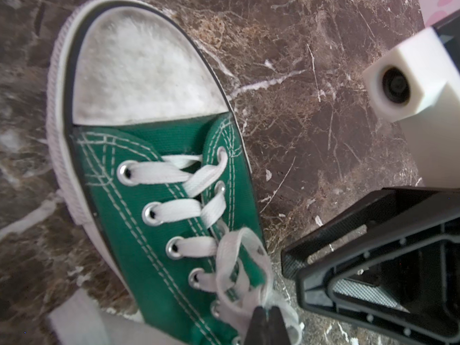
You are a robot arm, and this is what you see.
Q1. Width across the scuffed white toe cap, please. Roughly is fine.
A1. Approx. 0.05 m

